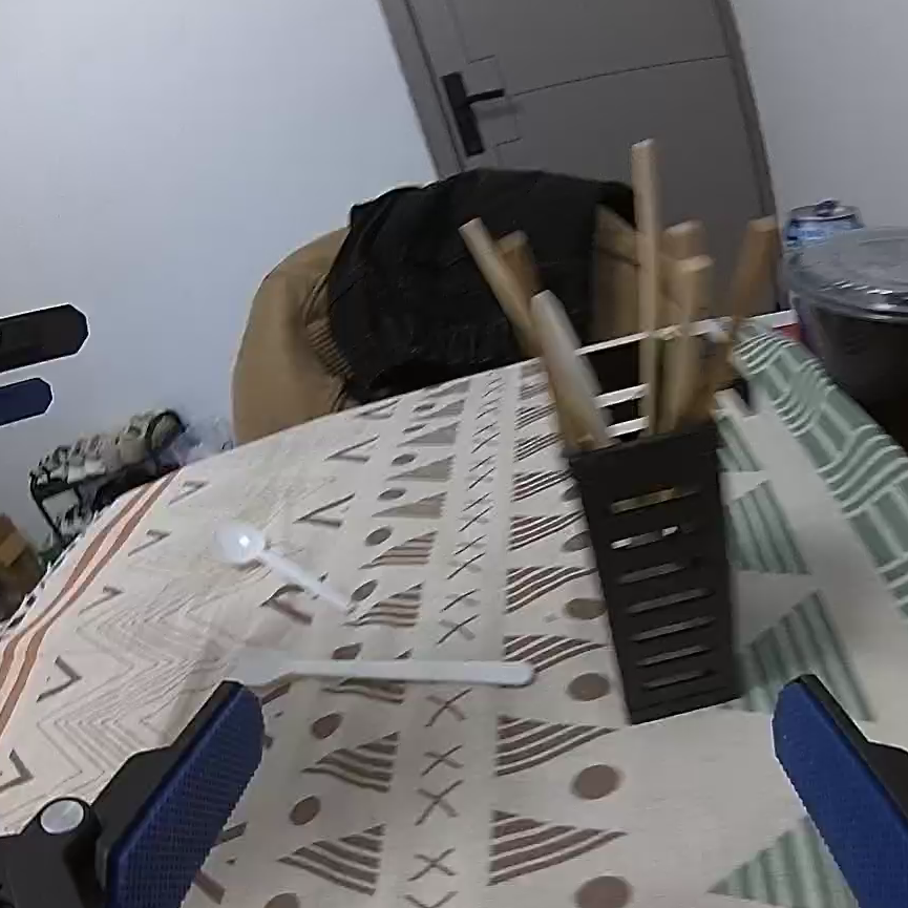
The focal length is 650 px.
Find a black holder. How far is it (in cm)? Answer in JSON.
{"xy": [651, 490], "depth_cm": 18.1}
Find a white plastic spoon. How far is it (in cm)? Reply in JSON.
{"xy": [243, 542], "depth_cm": 42.3}
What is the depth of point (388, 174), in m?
1.55
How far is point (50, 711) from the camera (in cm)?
33.6
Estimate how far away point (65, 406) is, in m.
1.85
